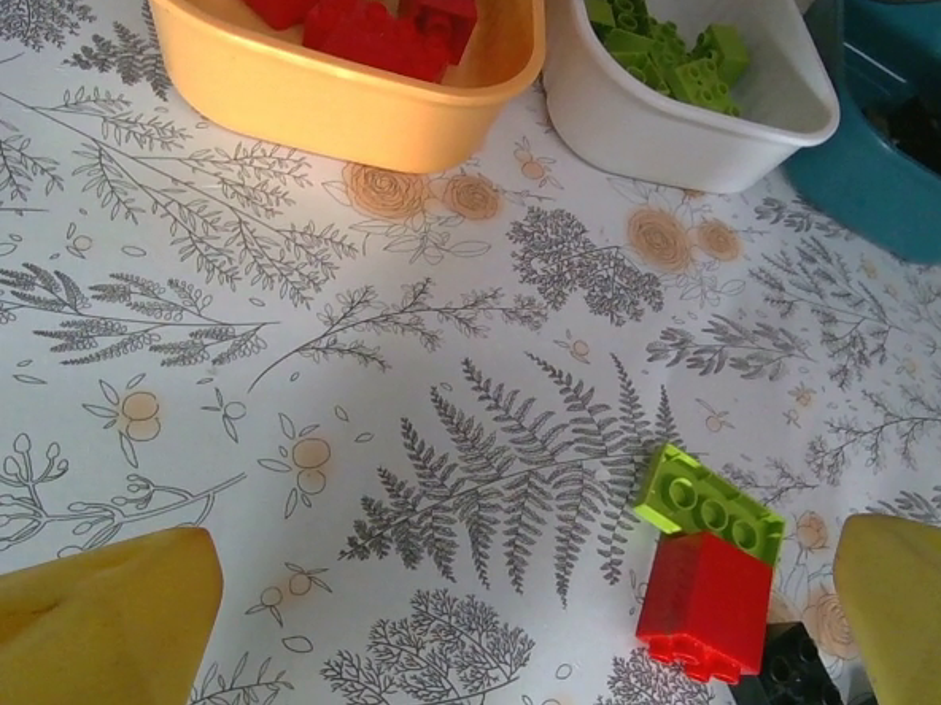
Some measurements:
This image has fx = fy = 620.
As the camera sees it, are both 'the gripper isn't right of the black brick at pixel x=787, y=677' and 'the black brick at pixel x=787, y=677 isn't left of the gripper' true? Answer: yes
Suppose the lime brick at pixel x=708, y=500 gets bumped leftward in the photo. Does that move it toward the centre? Answer: yes
Is a right pan the correct fix for the black brick at pixel x=787, y=677 being off-centre? Answer: yes
A graduated filter darkens the photo progressively toward its bottom edge. Which of the black brick at pixel x=787, y=677 or the lime brick at pixel x=708, y=500 gets darkened more? Answer: the black brick
Which way should the red brick at pixel x=703, y=602 slide to reach the farther side edge of the photo, right or left? Answer: left
